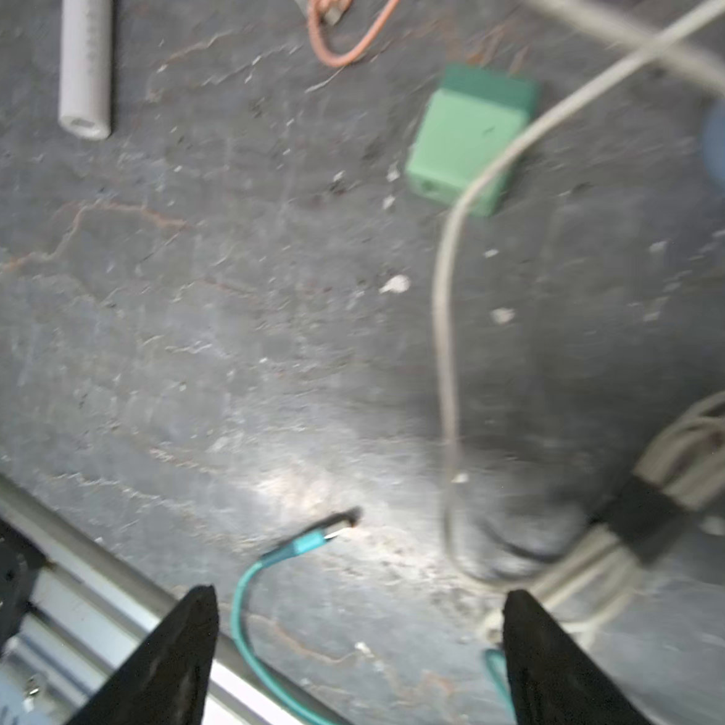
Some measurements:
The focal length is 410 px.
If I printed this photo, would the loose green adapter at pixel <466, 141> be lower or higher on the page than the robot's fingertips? Higher.
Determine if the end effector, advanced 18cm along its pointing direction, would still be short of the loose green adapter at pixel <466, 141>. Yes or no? No.
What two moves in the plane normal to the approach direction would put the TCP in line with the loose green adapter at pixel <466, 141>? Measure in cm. Right 3.9cm; up 9.0cm.
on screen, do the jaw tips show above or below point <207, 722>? Above.
